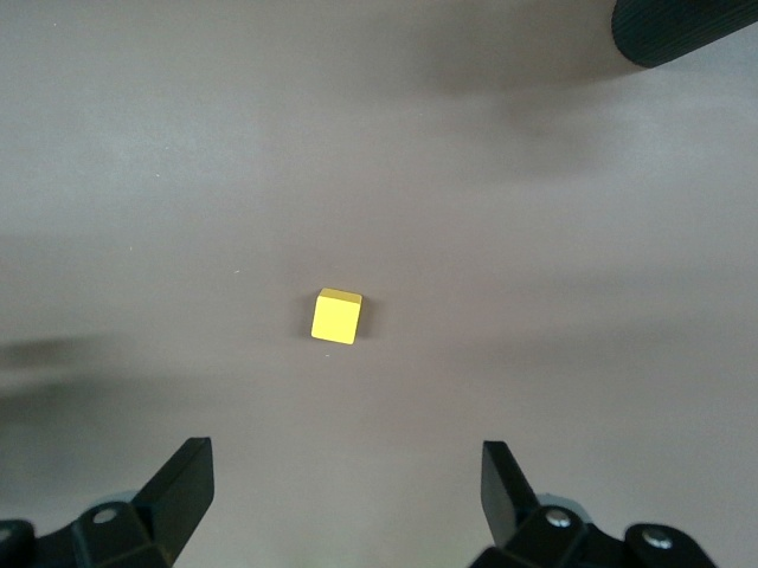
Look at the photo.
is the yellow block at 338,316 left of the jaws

yes

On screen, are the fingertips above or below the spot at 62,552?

above

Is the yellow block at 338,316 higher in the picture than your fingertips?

yes

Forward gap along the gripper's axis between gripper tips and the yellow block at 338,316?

36.1 cm

